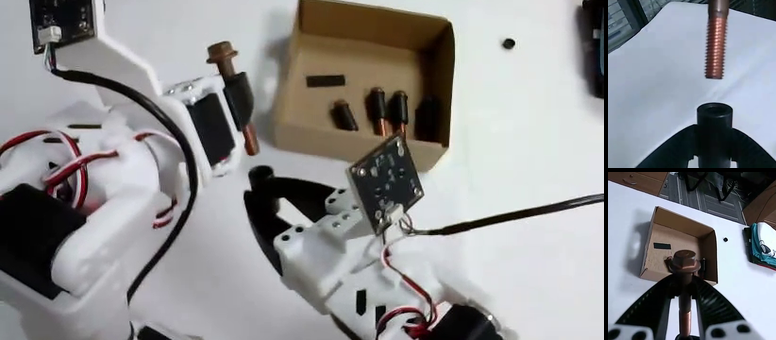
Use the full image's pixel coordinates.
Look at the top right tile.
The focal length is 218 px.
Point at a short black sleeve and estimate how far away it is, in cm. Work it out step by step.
Location: (714, 138)
Edge pixels: (695, 138), (732, 138)
Apparent size = 732 − 695 = 37 px
Physical size ≈ 2.3 cm
Distance from the camera = focal length × physical size ÷ apparent size = 218 × 2.3 ÷ 37 = 13.6 cm
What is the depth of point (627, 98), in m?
0.480
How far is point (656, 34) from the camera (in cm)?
65.2
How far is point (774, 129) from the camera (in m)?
0.364
